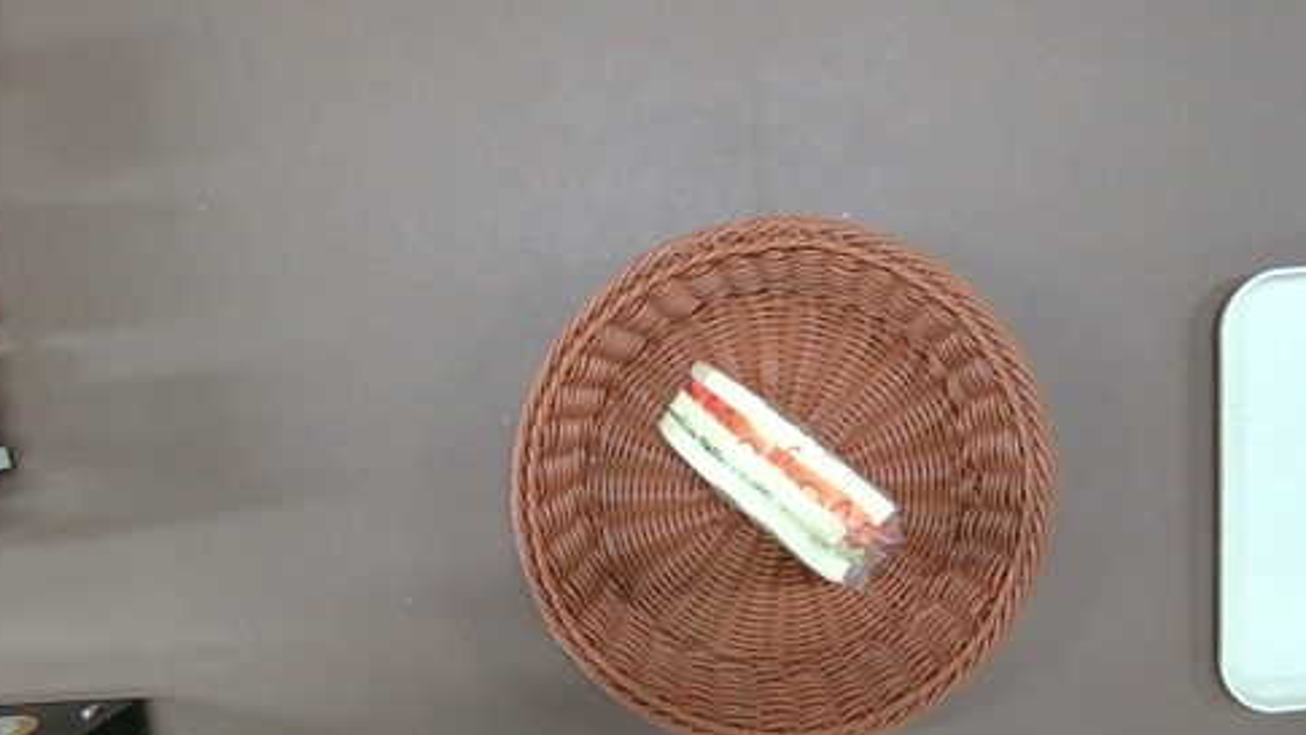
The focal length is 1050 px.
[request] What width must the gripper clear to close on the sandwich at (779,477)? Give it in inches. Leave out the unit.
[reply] 2.0
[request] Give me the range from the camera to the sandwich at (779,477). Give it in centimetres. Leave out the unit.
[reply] 52.0
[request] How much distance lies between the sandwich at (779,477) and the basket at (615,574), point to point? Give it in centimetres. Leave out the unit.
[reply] 14.0
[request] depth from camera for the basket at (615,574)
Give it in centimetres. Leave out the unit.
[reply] 61.3
